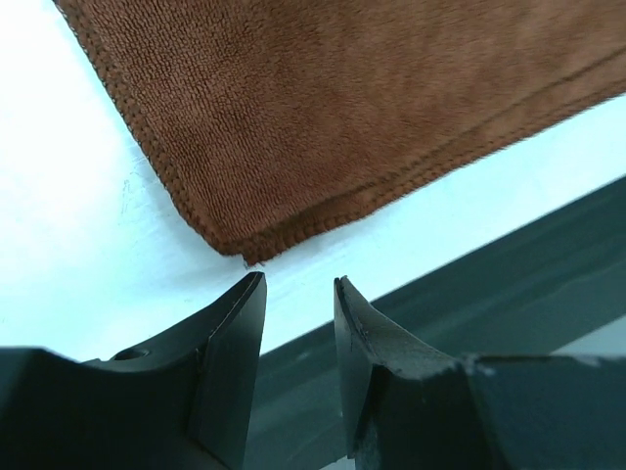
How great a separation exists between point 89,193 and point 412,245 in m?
0.136

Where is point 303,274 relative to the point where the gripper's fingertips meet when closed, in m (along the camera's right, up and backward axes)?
(0.002, 0.001, -0.025)

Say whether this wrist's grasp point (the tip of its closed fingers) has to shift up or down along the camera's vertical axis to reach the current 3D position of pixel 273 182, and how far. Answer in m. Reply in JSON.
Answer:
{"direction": "up", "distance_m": 0.037}

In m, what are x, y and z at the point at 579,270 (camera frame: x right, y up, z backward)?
(0.163, -0.019, -0.231)

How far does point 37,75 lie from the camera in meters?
0.108

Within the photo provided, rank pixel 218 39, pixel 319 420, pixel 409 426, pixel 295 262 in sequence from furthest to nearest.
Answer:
1. pixel 319 420
2. pixel 295 262
3. pixel 218 39
4. pixel 409 426

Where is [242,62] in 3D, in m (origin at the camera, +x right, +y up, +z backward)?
(-0.021, 0.054, -0.117)

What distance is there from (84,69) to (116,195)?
0.134ft

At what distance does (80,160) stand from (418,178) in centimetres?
12.2

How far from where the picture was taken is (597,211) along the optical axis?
0.206 m

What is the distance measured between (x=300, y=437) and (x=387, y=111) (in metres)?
0.206

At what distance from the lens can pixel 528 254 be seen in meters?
0.209

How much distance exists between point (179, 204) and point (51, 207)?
4.3 centimetres

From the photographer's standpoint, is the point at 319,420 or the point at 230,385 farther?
the point at 319,420

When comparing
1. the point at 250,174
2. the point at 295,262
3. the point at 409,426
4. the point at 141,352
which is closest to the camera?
the point at 409,426

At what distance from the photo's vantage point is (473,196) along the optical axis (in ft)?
0.581

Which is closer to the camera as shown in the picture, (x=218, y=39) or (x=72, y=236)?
(x=218, y=39)

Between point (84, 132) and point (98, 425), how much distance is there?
0.105m

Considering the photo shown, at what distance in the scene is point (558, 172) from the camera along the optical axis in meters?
0.184

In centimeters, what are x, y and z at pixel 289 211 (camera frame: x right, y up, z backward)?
(-0.8, 1.0, -14.2)

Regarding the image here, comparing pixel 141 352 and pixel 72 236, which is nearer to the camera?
pixel 141 352

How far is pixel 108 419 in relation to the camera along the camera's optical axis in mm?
45

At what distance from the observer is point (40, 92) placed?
0.111 meters

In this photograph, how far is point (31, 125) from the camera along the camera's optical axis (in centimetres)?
11.5

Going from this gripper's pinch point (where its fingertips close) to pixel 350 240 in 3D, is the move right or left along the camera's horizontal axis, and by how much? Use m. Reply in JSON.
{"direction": "right", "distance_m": 0.023}

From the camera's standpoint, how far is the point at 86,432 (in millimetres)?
41

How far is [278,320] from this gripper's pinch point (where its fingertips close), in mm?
44
